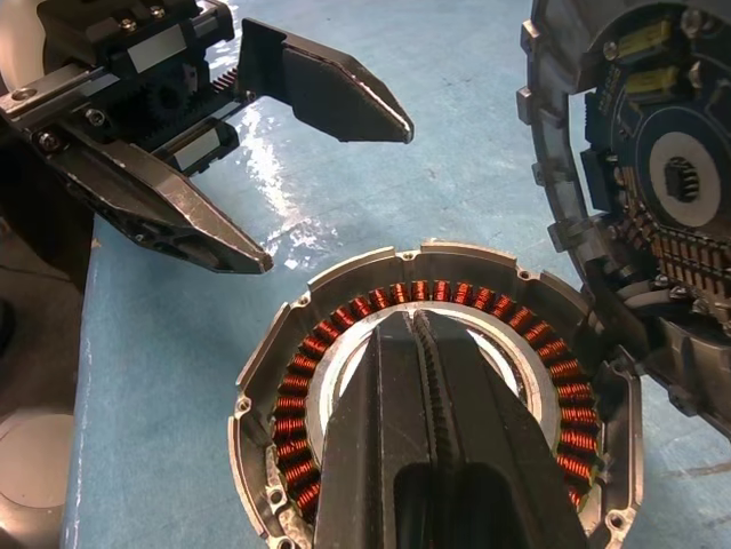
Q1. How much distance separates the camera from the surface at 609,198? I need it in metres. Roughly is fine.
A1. 0.09 metres

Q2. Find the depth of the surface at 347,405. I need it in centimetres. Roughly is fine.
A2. 7 centimetres

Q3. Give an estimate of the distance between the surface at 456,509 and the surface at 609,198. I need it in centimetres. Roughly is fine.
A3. 6 centimetres

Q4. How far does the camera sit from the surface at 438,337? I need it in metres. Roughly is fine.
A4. 0.08 metres

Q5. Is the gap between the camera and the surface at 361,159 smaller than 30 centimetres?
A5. yes

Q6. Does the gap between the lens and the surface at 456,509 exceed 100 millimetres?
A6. no

